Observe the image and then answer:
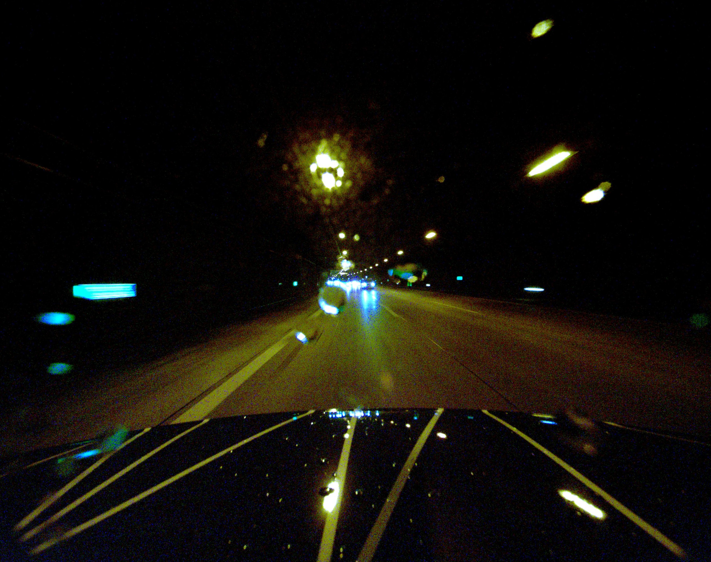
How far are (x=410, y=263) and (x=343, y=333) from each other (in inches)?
1453

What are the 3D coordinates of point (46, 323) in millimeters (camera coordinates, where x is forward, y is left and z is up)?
(4546, 5656, -718)

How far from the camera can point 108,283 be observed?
223 inches

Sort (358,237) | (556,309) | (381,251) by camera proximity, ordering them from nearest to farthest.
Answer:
1. (556,309)
2. (358,237)
3. (381,251)

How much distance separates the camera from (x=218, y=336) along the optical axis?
814cm

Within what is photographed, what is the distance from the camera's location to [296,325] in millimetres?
9756

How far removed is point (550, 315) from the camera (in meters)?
9.76

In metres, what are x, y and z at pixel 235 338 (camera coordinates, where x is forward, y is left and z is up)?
(7.79, 3.80, -1.71)

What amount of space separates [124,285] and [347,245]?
19191 millimetres

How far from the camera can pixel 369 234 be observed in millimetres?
18730

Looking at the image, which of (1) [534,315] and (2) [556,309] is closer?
(1) [534,315]

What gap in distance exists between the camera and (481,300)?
16863 mm

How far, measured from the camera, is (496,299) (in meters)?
16.5

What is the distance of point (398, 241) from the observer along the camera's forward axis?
21686 millimetres

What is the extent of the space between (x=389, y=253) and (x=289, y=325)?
23.6 meters

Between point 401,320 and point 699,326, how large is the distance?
26.9 feet

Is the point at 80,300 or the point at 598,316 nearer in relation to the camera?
the point at 80,300

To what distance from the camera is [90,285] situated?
17.3ft

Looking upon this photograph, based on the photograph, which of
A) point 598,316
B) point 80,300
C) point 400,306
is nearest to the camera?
point 80,300

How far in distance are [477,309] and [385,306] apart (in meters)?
5.26

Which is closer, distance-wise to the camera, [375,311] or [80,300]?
[80,300]

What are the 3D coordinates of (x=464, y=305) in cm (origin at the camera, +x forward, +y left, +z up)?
(1440, -619, -125)

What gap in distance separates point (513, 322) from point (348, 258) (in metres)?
31.5
